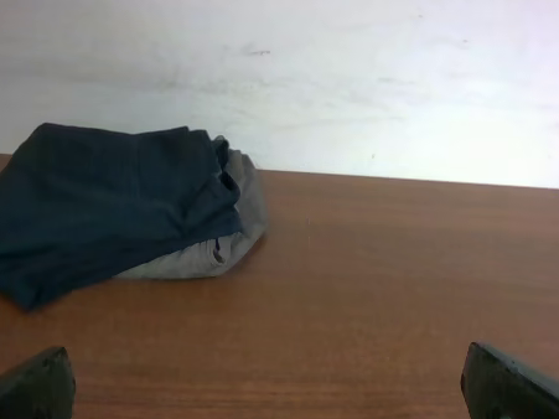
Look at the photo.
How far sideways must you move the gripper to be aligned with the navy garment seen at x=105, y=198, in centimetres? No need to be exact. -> It comes to 16 centimetres left.
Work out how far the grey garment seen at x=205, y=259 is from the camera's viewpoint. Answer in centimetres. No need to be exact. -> It's about 37 centimetres away.
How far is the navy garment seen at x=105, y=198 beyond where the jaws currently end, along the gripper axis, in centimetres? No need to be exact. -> Close to 30 centimetres.
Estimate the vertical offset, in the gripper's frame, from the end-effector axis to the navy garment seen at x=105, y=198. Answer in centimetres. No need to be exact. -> Move the gripper 8 centimetres down.
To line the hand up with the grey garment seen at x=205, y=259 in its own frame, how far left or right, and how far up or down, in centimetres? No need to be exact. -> You'd move 6 centimetres left and 12 centimetres down.
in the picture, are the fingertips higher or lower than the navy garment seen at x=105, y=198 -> The fingertips are lower in the picture.
